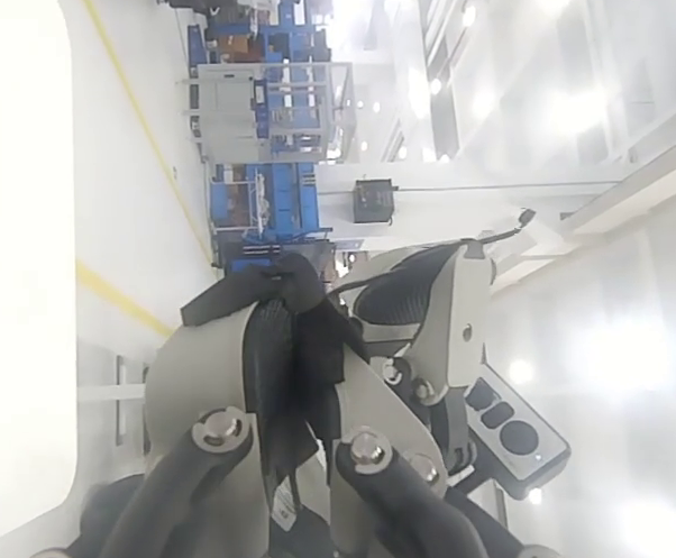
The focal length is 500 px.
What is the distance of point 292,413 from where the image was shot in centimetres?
12.5

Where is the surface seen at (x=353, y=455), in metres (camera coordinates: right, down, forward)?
(0.002, 0.032, 0.088)

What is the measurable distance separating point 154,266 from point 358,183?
342.6cm

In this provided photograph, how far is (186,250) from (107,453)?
256.8 centimetres

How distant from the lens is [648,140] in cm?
496.9

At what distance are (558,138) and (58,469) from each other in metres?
6.227

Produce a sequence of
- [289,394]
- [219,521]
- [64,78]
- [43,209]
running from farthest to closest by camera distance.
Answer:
[64,78], [43,209], [289,394], [219,521]

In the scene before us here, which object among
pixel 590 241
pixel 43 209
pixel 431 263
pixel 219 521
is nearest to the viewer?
pixel 219 521

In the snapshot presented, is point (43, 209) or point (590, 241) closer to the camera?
point (43, 209)

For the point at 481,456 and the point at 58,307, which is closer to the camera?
the point at 481,456

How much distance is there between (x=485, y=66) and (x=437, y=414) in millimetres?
7417

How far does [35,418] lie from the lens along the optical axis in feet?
1.525

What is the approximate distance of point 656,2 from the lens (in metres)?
4.773

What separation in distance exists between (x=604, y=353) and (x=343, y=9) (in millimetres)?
5248

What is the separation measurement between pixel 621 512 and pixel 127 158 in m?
5.439

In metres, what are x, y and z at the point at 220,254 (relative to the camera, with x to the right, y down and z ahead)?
(-1.505, -0.273, 6.239)

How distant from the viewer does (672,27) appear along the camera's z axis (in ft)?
15.343

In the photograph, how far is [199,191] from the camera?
5.573 metres

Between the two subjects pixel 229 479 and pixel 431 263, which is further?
pixel 431 263

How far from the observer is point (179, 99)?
188.81 inches

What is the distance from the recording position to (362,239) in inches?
256.56

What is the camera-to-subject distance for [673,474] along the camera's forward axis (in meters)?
4.598

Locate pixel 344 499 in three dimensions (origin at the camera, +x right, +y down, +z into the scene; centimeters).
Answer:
(0.1, 4.0, 8.7)
